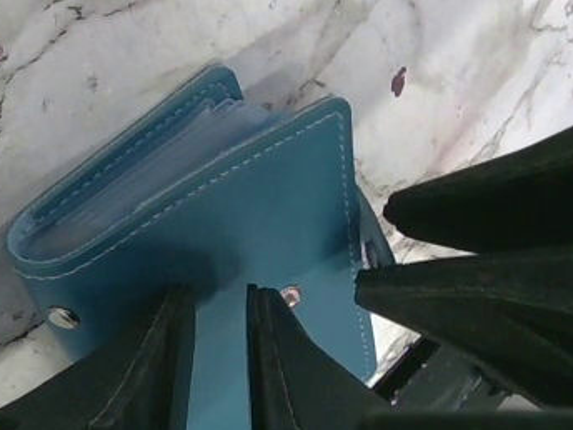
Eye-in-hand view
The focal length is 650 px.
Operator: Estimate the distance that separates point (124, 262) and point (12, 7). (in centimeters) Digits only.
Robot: 5.3
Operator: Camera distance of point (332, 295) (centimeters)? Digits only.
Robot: 18.3
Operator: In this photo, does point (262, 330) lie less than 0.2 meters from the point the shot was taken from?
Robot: yes
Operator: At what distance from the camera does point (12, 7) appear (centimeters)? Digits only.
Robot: 11.5
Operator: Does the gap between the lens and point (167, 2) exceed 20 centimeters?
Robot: no
